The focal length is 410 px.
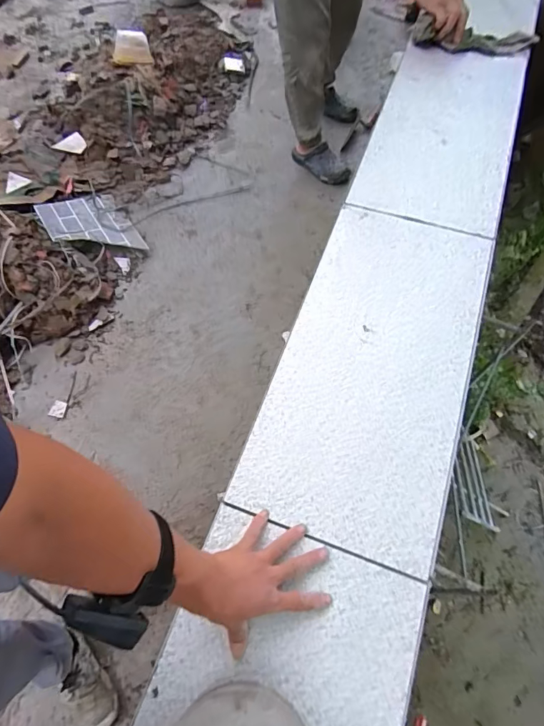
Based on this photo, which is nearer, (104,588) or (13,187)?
(104,588)

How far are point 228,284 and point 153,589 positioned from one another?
4.002ft

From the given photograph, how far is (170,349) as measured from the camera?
131.7 cm

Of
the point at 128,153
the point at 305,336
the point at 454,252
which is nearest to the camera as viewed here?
the point at 305,336

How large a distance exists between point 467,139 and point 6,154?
5.945 ft

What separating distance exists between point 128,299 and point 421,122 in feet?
3.238

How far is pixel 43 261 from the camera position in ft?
4.332

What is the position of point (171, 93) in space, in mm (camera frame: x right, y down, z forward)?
(-454, -1210, 1894)

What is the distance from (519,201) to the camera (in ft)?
7.259

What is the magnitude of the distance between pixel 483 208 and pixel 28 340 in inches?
49.63

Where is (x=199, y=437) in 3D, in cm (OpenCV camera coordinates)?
(-21.3, 22.0, 119.7)

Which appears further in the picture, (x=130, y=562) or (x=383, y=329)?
(x=383, y=329)

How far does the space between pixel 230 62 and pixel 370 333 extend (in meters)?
2.075

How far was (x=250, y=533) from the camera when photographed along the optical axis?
0.509 m

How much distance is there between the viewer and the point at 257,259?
1517mm

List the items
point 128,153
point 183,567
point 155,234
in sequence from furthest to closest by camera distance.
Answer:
point 128,153, point 155,234, point 183,567

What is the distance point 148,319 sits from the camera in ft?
4.468

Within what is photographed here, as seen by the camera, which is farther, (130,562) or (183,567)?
(183,567)

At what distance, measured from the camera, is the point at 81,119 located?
5.918 feet

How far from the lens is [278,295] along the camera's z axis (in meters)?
1.426

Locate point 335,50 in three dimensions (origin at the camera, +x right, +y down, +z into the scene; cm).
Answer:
(23.8, -116.9, 160.5)

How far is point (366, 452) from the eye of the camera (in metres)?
0.576

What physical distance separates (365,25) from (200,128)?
113.6 centimetres
